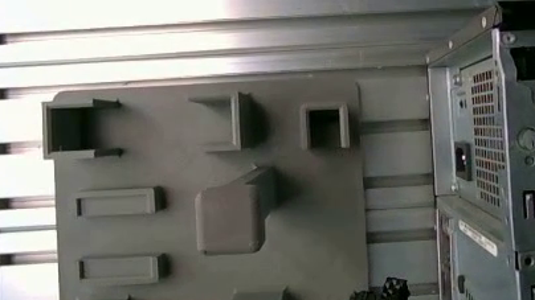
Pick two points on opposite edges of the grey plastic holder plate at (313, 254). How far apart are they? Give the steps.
Physical size ~ 21.7 cm
Edge pixels: (58, 239), (365, 221)
Size in pixels = sqrt((365 - 58)**2 + (239 - 221)**2) = 308 px
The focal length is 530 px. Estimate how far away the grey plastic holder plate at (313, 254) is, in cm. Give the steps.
Distance from the camera = focal length * physical size / size in pixels = 530 * 21.7 / 308 = 37.3 cm
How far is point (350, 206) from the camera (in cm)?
37.5
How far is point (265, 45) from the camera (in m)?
0.382
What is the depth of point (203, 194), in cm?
23.5
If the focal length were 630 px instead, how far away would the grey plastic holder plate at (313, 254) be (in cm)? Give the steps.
Distance from the camera = focal length * physical size / size in pixels = 630 * 21.7 / 308 = 44.4 cm
